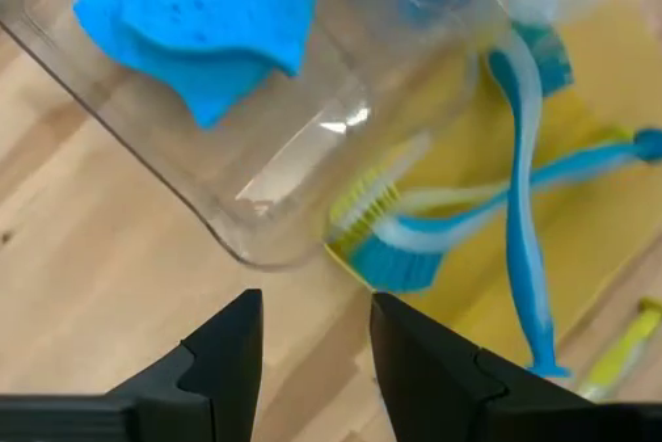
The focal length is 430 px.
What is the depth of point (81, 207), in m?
0.297
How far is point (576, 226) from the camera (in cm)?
36.2
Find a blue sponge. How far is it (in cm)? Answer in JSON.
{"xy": [211, 79], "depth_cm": 27.1}
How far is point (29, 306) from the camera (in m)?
0.299
